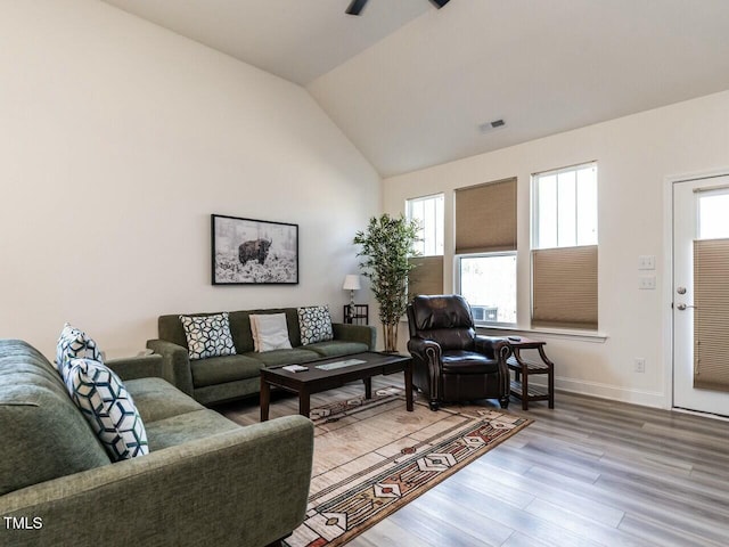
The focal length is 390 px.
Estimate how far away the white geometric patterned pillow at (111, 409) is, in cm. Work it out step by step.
Opposite edges: (75, 358), (141, 456)
Actual size ≈ 40.1 cm
Size in pixels = sqrt((141 - 75)^2 + (456 - 358)^2) = 118 px
Distance from the camera = focal length * actual size / size in pixels = 390 * 40.1 / 118 = 132.5 cm
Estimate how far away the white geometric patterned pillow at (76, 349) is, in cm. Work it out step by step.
Opposite edges: (63, 325), (103, 362)
Actual size ≈ 28.4 cm
Size in pixels = sqrt((103 - 63)^2 + (362 - 325)^2) = 54 px
Distance from the camera = focal length * actual size / size in pixels = 390 * 28.4 / 54 = 205.1 cm
